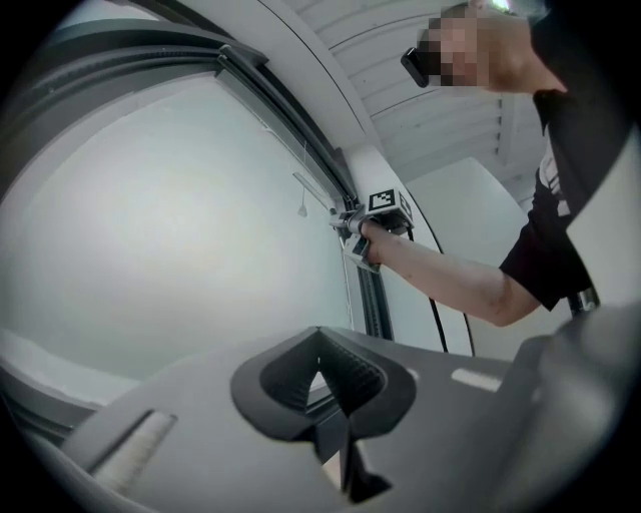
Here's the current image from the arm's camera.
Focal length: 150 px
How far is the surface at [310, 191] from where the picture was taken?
Looks like 52.8 cm.
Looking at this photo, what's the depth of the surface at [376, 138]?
It's roughly 108.8 cm from the lens.
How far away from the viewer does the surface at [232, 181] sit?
I'd say 24.9 cm.
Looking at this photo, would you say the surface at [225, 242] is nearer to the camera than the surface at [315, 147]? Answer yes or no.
Yes.
